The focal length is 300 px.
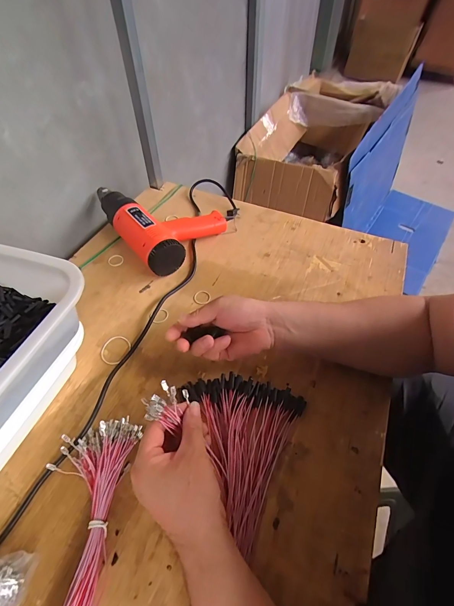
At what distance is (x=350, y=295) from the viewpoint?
0.539m

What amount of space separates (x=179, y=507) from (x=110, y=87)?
2.519 ft

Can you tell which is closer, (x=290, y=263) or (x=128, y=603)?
(x=128, y=603)

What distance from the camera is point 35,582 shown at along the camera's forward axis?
307mm

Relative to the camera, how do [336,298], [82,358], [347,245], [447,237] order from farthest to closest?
[447,237], [347,245], [336,298], [82,358]

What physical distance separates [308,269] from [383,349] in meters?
0.214

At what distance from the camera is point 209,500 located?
0.933ft

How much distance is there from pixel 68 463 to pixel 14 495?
67 millimetres

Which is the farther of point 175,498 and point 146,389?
point 146,389

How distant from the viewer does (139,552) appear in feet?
1.057

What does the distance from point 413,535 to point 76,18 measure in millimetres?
1011

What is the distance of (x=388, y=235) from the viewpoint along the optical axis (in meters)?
1.992

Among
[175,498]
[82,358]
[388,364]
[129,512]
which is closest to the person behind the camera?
[175,498]

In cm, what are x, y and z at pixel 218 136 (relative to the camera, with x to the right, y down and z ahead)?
(-3.4, -69.7, 127.2)

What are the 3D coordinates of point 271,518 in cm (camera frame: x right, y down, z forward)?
(4.9, 24.1, 34.1)

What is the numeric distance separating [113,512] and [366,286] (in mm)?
510

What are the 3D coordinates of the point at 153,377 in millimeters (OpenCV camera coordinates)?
(-108, 109, 447)

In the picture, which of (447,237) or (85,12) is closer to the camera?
(85,12)

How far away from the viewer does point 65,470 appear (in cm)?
35.9

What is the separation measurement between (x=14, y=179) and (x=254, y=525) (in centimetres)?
63.9

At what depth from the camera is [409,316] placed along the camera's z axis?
0.406 meters

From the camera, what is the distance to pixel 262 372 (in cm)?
45.0

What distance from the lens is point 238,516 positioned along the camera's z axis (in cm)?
33.5
